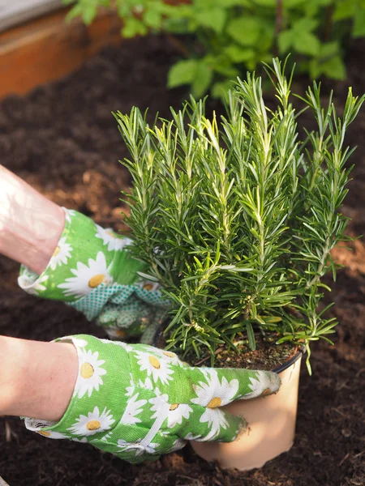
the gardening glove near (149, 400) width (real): 9.2 cm.
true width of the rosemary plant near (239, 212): 22.9 cm.
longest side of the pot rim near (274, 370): 12.6 cm.
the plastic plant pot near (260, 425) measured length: 12.8 cm.
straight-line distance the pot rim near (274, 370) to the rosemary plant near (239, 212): 14.3 cm.
